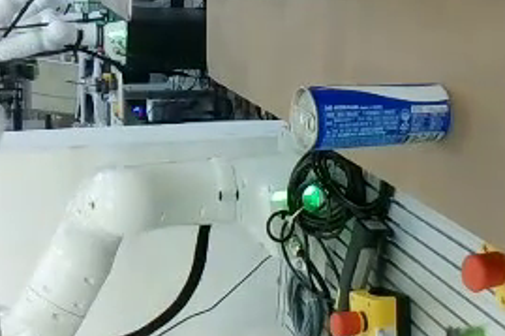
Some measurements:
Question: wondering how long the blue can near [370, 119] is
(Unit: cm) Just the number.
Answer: 13.9

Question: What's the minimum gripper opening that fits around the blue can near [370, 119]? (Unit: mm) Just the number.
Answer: 51

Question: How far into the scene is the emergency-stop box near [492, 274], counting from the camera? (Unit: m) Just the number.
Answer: 0.602

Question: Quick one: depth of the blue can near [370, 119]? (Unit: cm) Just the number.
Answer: 54.4

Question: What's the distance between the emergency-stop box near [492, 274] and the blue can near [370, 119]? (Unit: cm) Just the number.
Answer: 20.1

